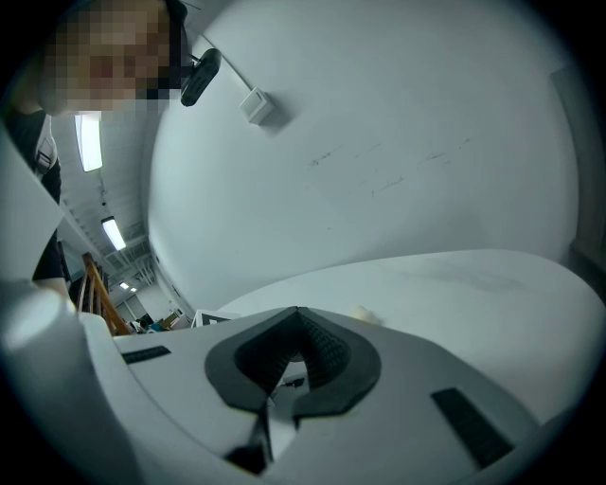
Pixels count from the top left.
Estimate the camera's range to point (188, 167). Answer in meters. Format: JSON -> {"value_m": 0.631}
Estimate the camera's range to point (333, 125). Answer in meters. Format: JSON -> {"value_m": 0.315}
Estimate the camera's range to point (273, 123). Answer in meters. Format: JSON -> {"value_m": 0.372}
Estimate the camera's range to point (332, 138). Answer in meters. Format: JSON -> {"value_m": 0.332}
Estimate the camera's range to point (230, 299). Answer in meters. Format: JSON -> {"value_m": 1.014}
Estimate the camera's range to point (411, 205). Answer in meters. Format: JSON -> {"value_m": 0.316}
